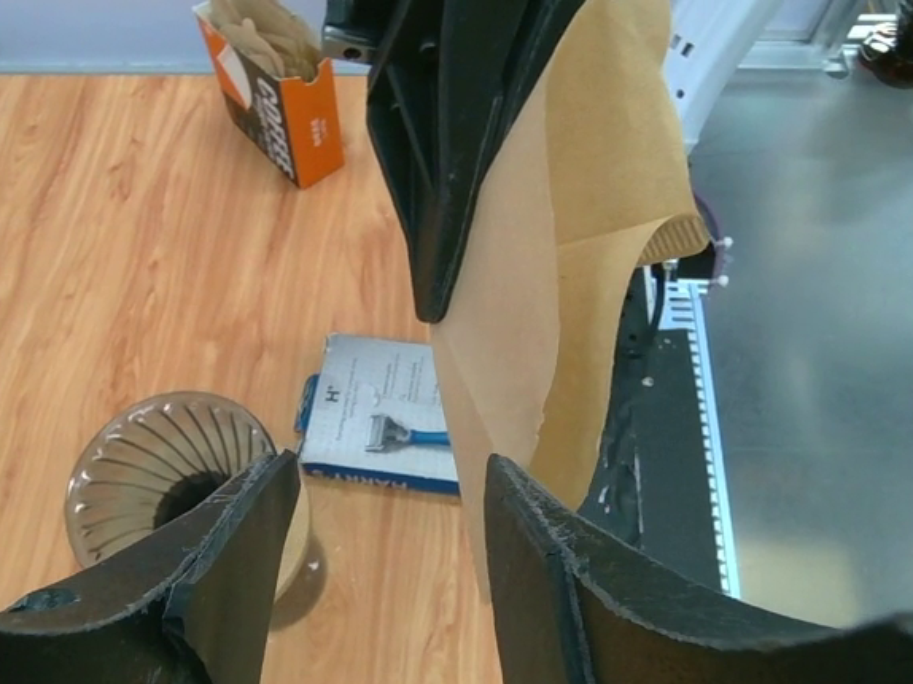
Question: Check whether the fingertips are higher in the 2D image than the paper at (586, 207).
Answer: Nope.

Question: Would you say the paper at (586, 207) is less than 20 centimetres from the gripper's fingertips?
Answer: Yep.

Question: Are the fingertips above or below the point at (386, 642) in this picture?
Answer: Above.

